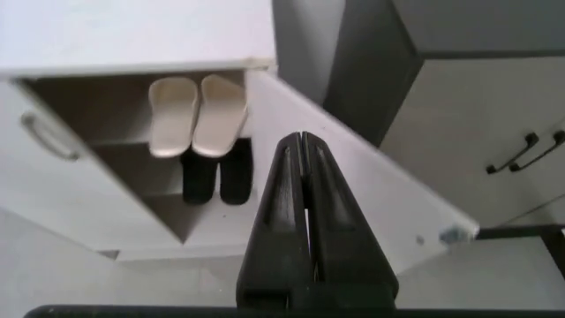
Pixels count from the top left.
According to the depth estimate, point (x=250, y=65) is thirty-five centimetres from the camera.
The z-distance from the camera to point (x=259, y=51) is thirty-five centimetres.
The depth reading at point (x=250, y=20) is thirty-nine centimetres.
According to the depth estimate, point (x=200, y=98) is fifty-seven centimetres from the camera.
